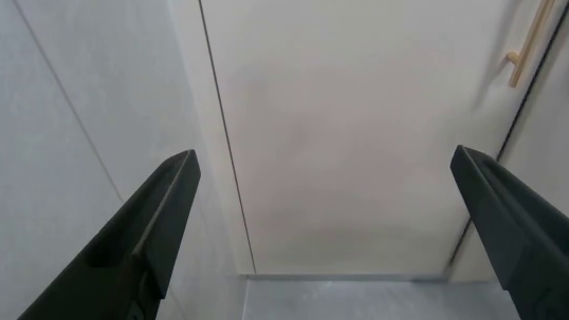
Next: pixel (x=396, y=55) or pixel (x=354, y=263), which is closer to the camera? pixel (x=396, y=55)
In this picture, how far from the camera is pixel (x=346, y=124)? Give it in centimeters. 45.2
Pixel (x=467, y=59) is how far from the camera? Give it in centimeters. 38.5
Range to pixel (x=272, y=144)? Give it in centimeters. 48.4
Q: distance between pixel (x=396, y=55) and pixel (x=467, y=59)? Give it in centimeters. 8.2
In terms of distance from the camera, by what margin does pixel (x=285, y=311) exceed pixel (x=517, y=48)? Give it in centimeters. 35.2
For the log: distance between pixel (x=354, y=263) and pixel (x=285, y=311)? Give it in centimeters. 19.4
